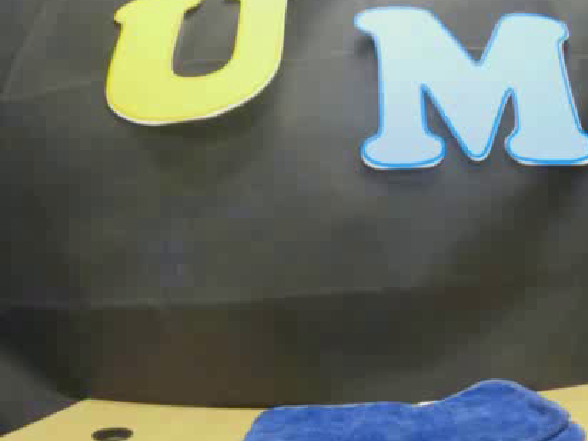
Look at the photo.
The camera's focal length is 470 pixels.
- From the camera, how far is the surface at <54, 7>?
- 876 millimeters
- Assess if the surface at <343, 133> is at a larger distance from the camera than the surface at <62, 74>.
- no
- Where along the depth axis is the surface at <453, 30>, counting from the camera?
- 714 millimeters
